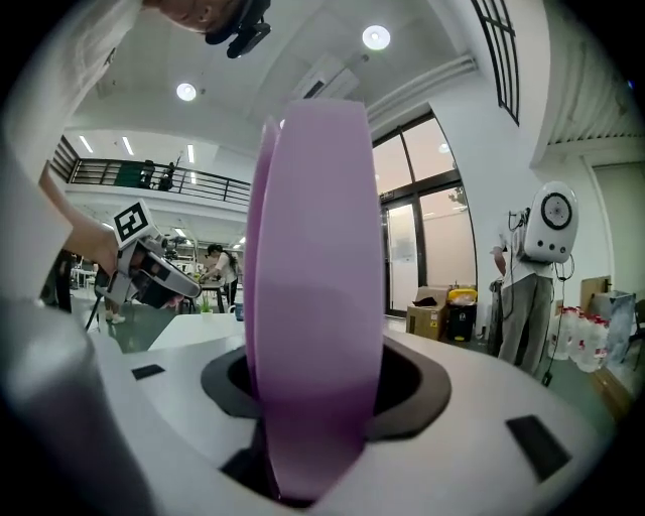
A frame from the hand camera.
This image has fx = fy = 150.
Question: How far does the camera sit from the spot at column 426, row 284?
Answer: 248.2 cm.

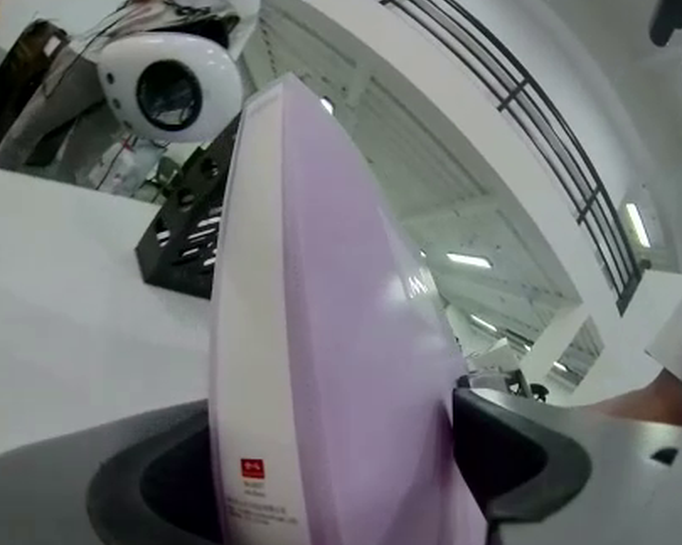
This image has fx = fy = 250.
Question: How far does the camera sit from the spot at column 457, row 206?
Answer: 319.7 cm.

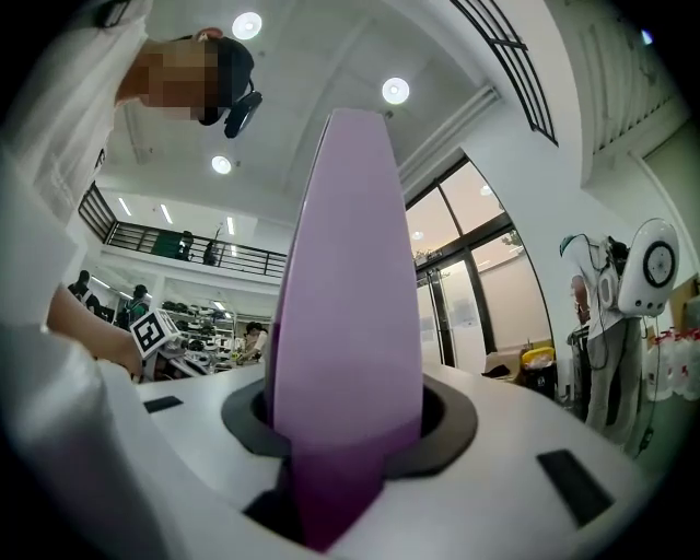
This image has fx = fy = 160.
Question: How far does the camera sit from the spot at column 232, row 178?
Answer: 440.5 cm.

